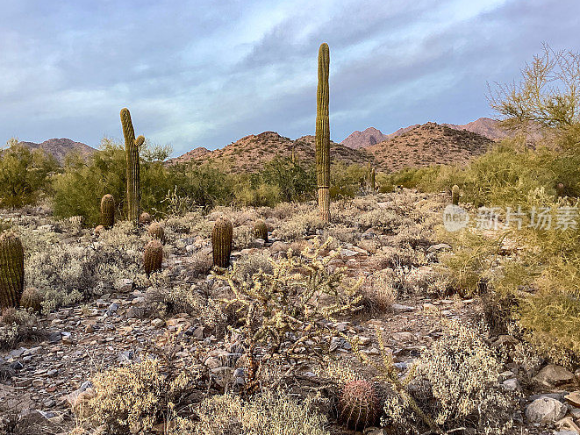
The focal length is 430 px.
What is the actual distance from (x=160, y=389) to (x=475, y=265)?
3.41m

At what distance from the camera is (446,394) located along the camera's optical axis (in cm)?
303

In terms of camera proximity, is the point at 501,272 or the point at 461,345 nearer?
the point at 461,345

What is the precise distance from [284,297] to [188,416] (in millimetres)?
1158

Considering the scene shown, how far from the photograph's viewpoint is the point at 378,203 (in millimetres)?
15783

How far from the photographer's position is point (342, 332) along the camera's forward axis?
15.4 feet

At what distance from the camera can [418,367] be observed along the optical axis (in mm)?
3482

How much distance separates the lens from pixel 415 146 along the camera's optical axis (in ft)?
176

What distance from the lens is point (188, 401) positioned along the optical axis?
135 inches

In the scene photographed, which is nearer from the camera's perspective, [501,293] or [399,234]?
[501,293]

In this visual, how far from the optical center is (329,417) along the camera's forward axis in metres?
3.18

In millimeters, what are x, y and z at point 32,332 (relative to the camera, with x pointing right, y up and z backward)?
(-3023, -1356, -5001)

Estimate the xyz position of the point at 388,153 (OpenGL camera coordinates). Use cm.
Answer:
(1219, 790, -5319)

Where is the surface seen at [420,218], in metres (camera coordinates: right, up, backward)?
(3.44, -0.04, -11.28)

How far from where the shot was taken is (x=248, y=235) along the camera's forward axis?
923 cm

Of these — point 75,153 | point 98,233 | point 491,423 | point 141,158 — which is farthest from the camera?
point 75,153

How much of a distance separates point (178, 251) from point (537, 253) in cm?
684

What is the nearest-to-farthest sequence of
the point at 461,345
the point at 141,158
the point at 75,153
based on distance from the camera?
the point at 461,345, the point at 141,158, the point at 75,153

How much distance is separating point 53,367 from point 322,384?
280 centimetres

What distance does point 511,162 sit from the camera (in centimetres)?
539

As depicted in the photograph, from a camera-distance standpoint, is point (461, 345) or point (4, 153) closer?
point (461, 345)

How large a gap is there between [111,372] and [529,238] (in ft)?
12.4

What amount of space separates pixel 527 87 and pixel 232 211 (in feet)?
31.2
